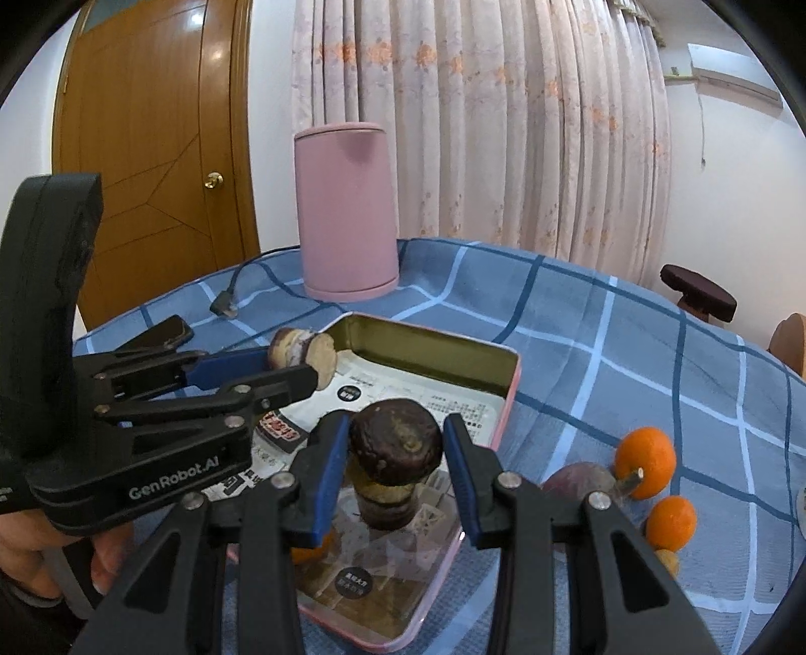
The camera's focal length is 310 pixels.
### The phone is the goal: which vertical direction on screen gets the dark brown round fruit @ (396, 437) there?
up

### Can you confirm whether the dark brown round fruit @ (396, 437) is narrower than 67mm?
yep

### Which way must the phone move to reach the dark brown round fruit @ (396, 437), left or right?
right

